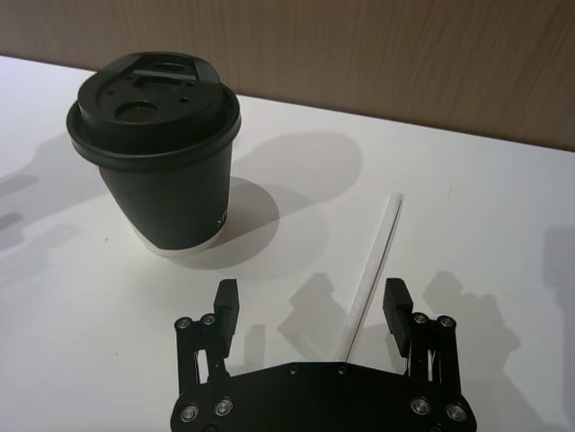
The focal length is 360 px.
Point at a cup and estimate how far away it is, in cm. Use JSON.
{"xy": [161, 152], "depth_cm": 16.6}
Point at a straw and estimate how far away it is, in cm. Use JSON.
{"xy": [377, 257], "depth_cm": 25.1}
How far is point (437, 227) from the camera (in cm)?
27.6
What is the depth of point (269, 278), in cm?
23.3
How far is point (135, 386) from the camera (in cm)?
18.0
